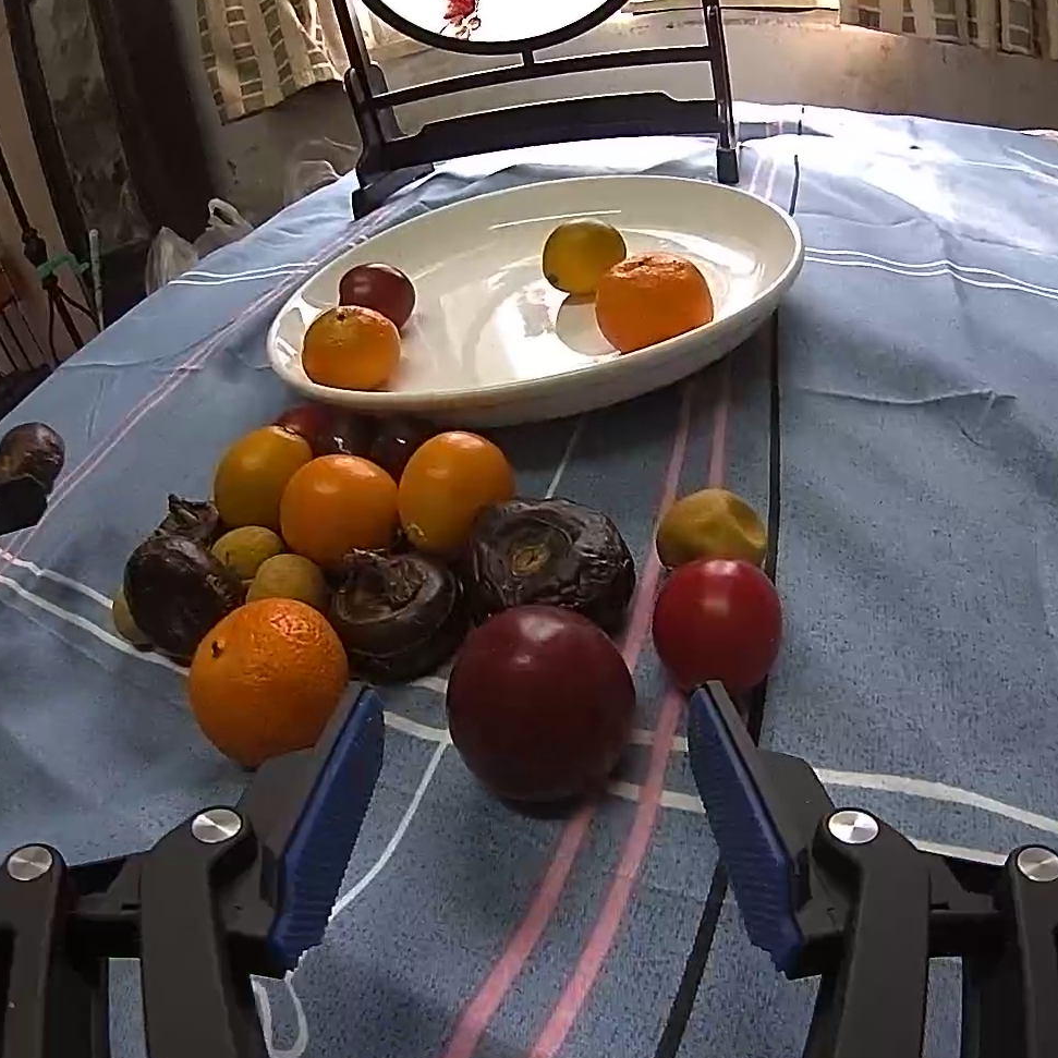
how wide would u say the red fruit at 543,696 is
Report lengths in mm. Approximately 39 millimetres.
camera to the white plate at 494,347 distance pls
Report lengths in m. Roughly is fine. I'd estimate 0.29 metres.
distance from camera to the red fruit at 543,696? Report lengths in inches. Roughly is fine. 5 inches.
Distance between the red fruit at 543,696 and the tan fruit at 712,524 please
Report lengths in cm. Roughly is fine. Estimated: 7 centimetres.
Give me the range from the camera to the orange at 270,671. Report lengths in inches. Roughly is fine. Roughly 6 inches from the viewpoint.
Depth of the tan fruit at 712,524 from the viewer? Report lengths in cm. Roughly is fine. I'd estimate 17 centimetres.
